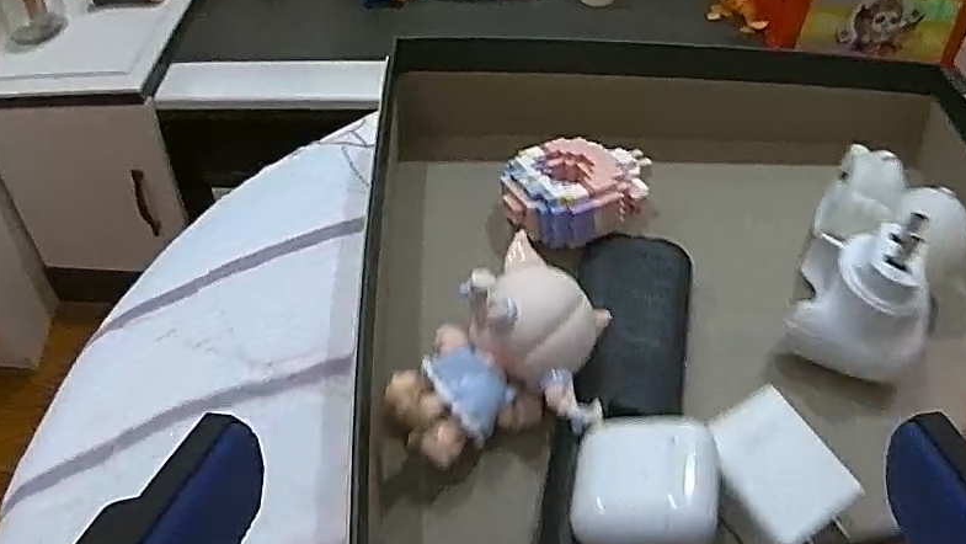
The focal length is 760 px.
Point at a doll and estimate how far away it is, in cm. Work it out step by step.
Location: (494, 372)
Endpoints: (431, 462), (582, 293)
Apparent size = √((582 − 431)² + (462 − 293)²) = 227 px
Real size ≈ 7.3 cm
Depth = focal length × real size / apparent size = 760 × 7.3 / 227 = 24.4 cm
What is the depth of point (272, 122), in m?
0.898
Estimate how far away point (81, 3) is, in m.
0.910
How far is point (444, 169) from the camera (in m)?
0.347
